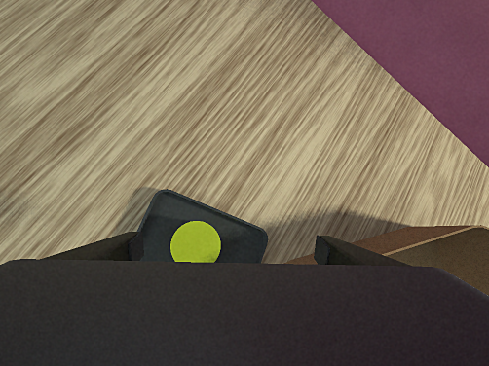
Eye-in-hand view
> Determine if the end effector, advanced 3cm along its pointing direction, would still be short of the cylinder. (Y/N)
Y
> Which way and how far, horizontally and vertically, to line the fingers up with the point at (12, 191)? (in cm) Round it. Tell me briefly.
Go 18cm left and 2cm up.
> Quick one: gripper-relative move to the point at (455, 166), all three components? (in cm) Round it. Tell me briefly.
Travel 32cm right, 3cm up and 20cm forward.
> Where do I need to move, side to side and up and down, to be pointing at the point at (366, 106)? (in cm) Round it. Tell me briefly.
Translate 18cm right and 11cm up.
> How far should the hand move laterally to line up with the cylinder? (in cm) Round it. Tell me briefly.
Roughly 3cm left for the cylinder.
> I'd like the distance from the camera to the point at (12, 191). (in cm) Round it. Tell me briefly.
I'd say 19cm.
